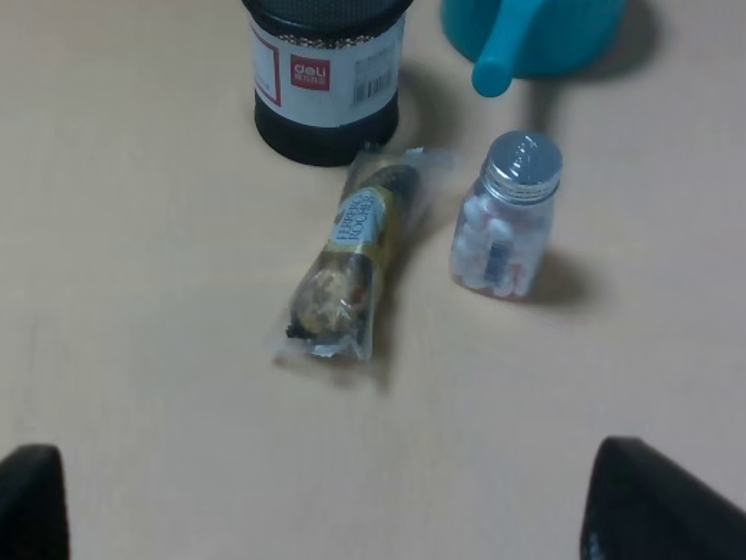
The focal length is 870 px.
* **direct distance the pill bottle @ column 506, row 235–the candy packet @ column 352, row 261:** 0.07 m
* **width across the pill bottle:** 0.04 m
